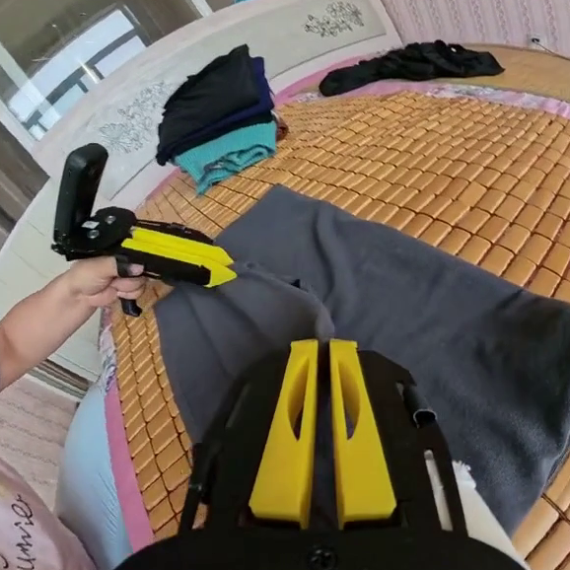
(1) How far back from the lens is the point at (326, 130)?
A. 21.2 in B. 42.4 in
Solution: A
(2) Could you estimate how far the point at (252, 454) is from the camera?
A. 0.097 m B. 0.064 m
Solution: B
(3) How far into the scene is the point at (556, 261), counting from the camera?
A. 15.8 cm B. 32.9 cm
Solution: A
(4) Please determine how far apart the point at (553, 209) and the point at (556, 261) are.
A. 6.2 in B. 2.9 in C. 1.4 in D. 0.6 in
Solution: B
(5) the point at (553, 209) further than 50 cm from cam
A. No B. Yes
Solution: A
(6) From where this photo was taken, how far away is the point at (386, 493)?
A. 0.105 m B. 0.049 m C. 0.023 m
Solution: B
